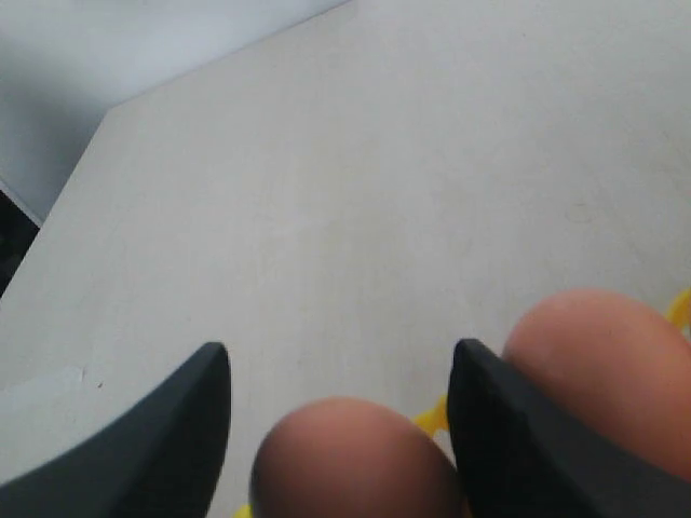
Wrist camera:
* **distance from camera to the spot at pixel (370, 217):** 27.9 cm.
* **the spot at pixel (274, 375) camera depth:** 22.6 cm.
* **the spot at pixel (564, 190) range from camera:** 23.9 cm.
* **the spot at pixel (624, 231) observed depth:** 21.1 cm.
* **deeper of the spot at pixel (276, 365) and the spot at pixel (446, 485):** The spot at pixel (276, 365).
